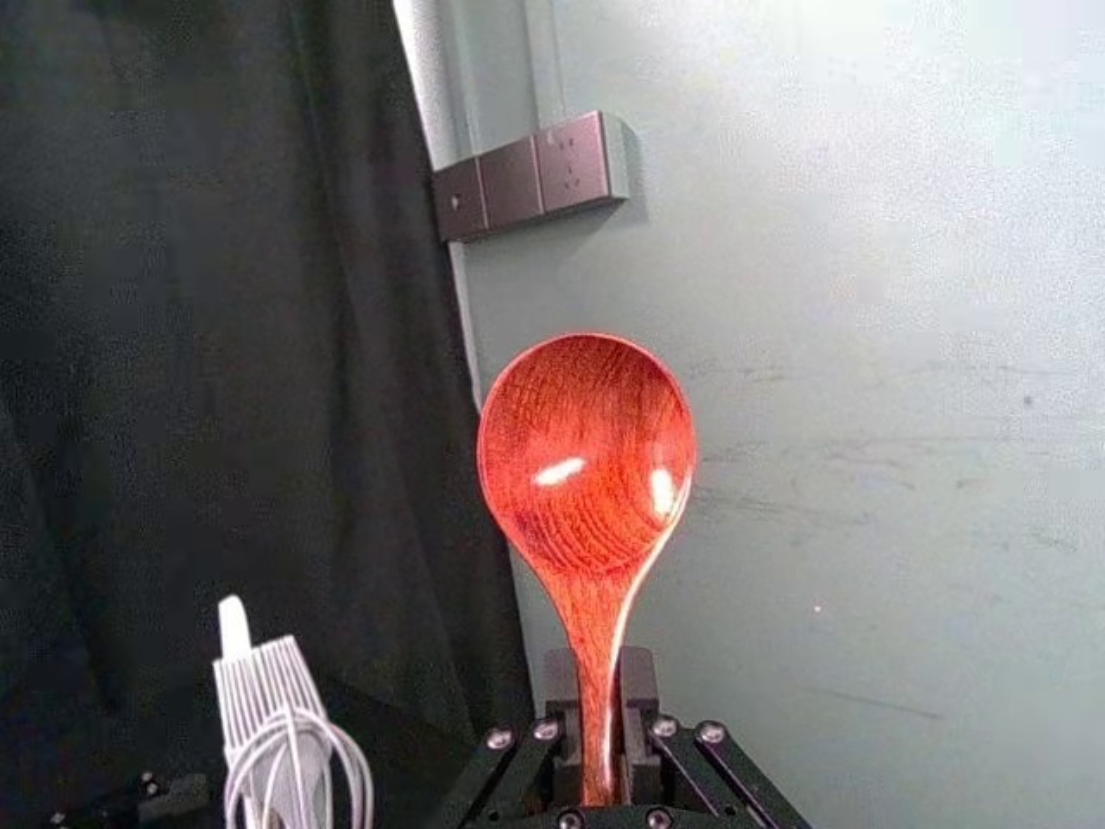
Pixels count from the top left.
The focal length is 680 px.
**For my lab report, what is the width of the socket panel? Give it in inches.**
3.5 inches.

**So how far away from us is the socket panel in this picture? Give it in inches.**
29.5 inches.

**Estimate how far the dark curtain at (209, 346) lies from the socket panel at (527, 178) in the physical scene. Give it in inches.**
15.9 inches.

